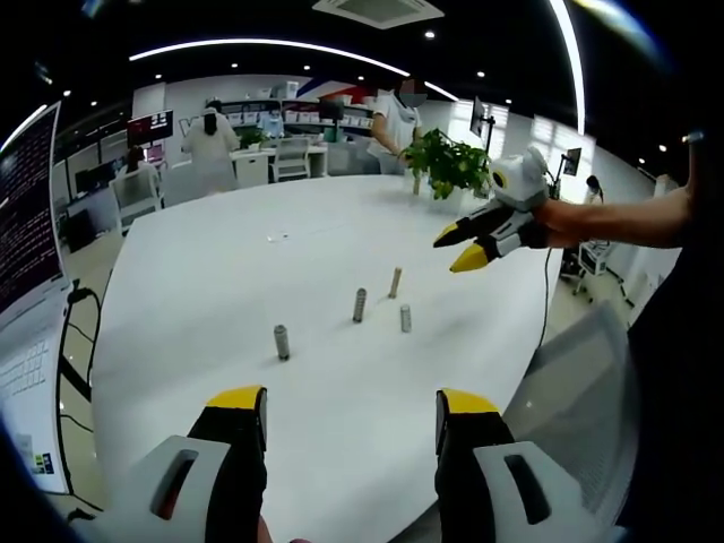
How far is the spot at (x=509, y=385) from where the picture was taken (cm)? Roughly is fine.
27 centimetres
I'd like the distance from the camera to the spot at (x=522, y=200). I need it in cm. Roughly is fine.
23 centimetres
how about the spot at (x=287, y=95), is it farther than 1000 centimetres from the camera
(yes/no)
no
How far apart are the spot at (x=287, y=95) and the spot at (x=200, y=108) in real space, point to point (cm)? Roughly is fine.
208 centimetres
